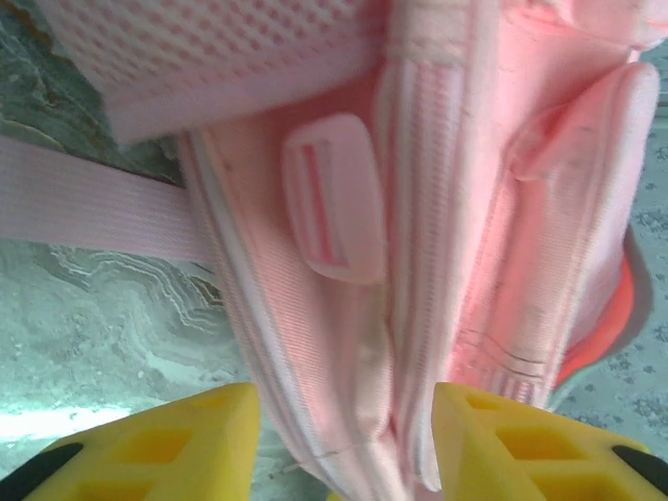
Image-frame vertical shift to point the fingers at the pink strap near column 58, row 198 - up
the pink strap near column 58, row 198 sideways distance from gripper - left: 8.3 cm
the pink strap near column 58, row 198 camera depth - 11.7 cm
